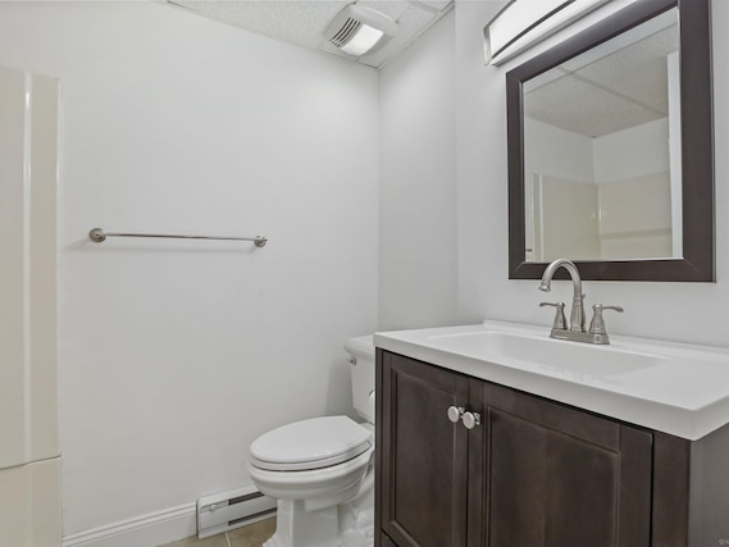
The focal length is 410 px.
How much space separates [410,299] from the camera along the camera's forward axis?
2.00 metres

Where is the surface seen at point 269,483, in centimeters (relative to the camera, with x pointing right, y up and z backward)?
(-32, -72, -141)

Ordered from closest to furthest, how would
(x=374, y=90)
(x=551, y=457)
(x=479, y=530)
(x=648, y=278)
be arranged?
(x=551, y=457), (x=479, y=530), (x=648, y=278), (x=374, y=90)

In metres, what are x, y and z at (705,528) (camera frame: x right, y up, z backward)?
(0.50, -0.37, -0.58)

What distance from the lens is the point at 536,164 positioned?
135 cm

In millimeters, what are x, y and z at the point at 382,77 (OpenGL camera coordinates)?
(99, 1065, -2223)

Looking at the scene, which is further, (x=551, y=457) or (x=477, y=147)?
(x=477, y=147)

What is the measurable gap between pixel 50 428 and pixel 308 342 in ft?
3.34

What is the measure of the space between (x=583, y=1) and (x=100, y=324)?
1.97 meters

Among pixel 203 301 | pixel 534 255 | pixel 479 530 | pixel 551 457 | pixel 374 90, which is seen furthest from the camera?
pixel 374 90

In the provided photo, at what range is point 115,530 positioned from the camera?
5.28ft

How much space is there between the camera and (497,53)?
1.43 m

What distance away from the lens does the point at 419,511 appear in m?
1.04

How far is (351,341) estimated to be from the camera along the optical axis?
1886 mm

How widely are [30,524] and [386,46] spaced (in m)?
2.33

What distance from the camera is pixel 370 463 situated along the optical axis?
1.70m

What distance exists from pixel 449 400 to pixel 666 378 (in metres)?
0.43

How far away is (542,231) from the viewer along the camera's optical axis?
132cm

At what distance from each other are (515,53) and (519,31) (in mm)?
68

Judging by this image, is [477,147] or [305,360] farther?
[305,360]

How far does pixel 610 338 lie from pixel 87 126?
6.36 ft

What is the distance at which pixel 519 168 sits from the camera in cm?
138

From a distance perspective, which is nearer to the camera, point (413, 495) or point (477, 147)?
point (413, 495)
